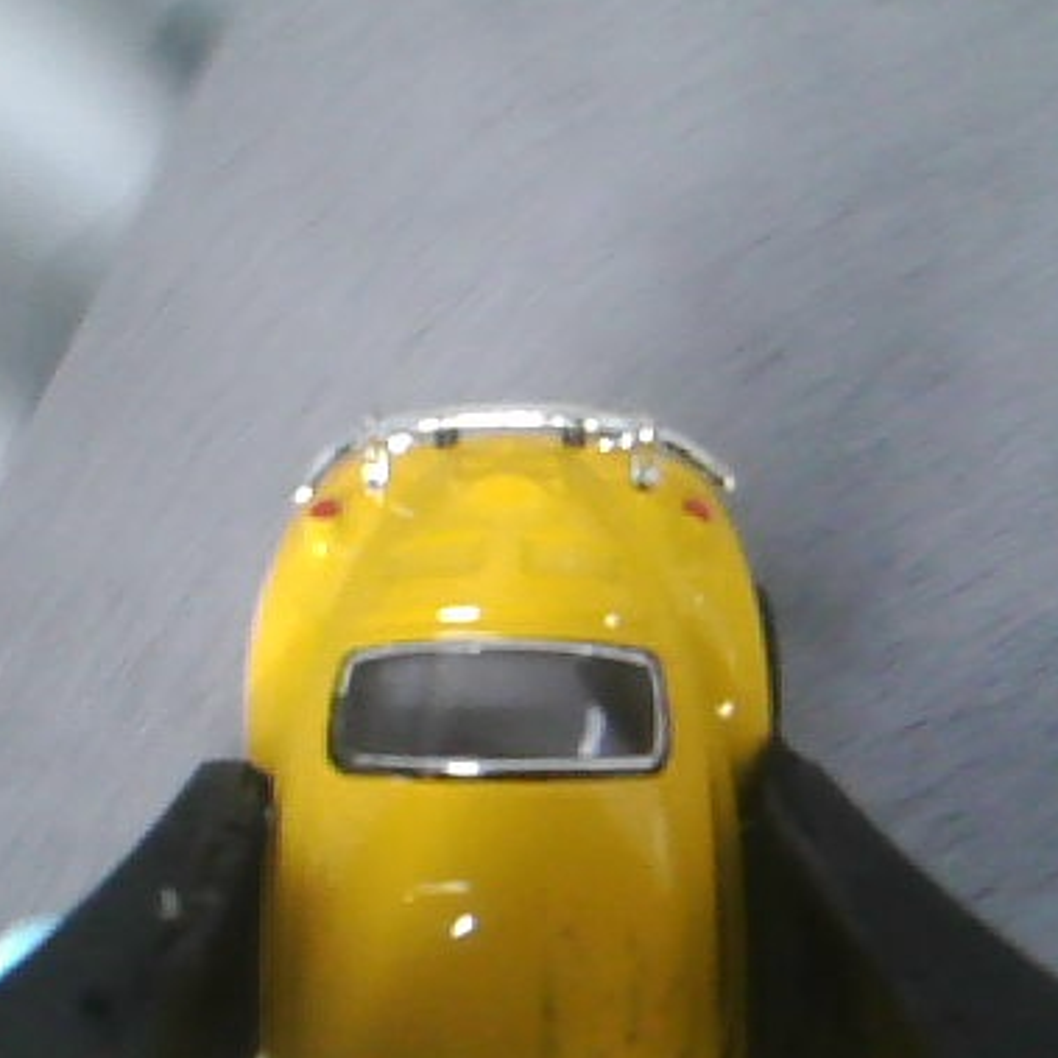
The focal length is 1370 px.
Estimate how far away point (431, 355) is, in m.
0.374
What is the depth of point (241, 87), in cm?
42.2
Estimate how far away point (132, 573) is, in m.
0.392
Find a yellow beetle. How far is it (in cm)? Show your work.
Pixel: (512, 665)
Edge pixels: (277, 837), (735, 837)
Apparent span = 735 - 277 = 458 px
Actual span ~ 3.6 cm
Depth = focal length * actual span / apparent span = 1370 * 3.6 / 458 = 10.8 cm
